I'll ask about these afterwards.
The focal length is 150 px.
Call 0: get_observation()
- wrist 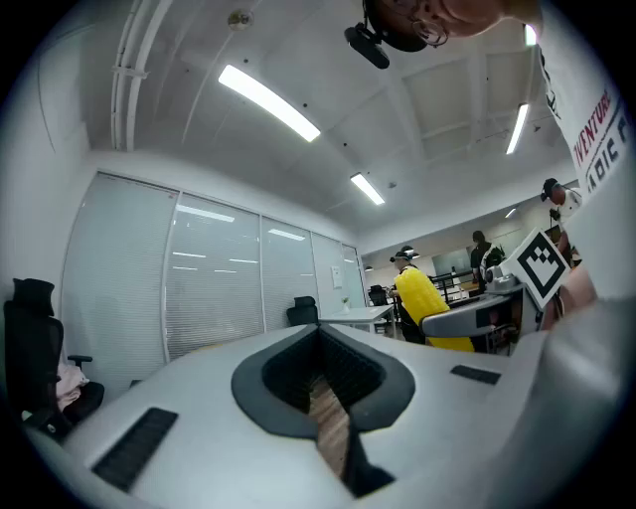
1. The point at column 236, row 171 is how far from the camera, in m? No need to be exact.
I'd say 1.9 meters.
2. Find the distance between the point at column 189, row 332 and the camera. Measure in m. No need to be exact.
1.1 meters or so.
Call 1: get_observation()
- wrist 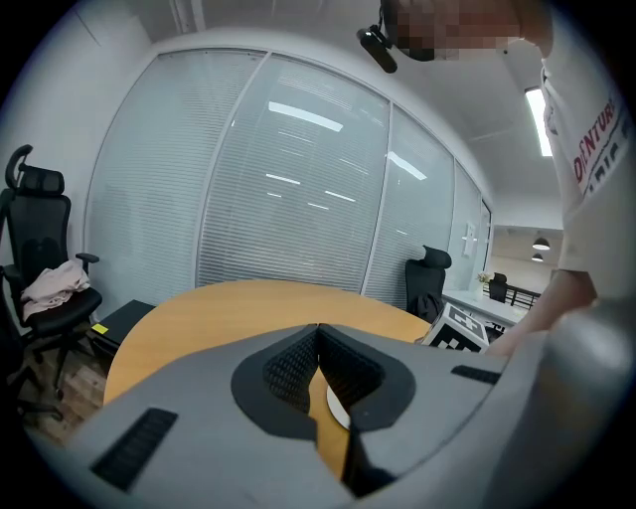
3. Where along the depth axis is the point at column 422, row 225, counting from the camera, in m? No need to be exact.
It's roughly 1.1 meters from the lens.
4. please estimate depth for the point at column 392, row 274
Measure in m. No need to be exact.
I'd estimate 1.1 meters.
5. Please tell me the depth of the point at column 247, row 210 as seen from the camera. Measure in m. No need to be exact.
It's roughly 0.8 meters from the lens.
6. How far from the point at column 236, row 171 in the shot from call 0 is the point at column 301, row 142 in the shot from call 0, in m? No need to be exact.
That's roughly 1.2 meters.
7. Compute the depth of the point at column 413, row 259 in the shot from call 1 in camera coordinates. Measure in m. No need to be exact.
Somewhere near 1.1 meters.
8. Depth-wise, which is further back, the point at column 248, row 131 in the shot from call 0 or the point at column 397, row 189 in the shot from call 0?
It's the point at column 397, row 189 in the shot from call 0.
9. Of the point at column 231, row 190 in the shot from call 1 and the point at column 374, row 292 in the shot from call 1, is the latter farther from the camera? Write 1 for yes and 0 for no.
1
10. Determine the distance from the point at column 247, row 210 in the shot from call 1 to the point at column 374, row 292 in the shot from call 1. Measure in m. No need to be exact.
Straight line: 1.0 meters.
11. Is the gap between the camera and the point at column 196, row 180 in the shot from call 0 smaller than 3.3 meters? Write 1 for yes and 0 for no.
1
